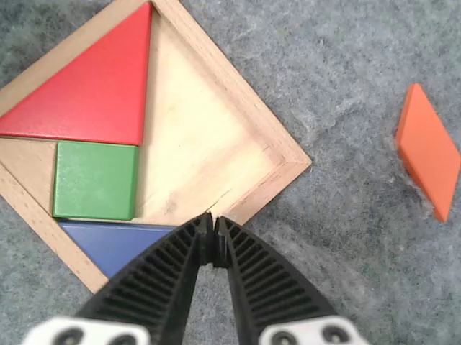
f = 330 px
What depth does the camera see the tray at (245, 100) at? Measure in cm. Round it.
17

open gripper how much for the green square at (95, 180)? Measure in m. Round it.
0.04

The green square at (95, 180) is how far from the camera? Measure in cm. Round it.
16

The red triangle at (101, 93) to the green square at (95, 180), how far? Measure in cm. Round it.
4

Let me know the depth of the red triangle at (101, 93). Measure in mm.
158

